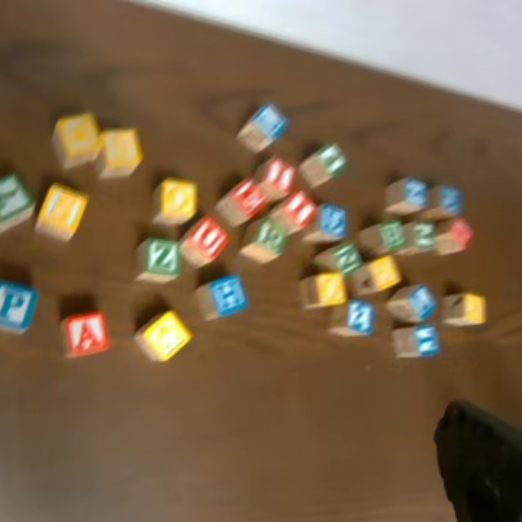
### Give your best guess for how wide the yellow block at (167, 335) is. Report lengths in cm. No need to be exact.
Approx. 3 cm.

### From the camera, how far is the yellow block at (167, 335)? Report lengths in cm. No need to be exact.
Approx. 38 cm.

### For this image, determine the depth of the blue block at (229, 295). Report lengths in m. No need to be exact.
Approx. 0.42 m.

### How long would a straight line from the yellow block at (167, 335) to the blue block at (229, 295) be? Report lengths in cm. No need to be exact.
Approx. 7 cm.

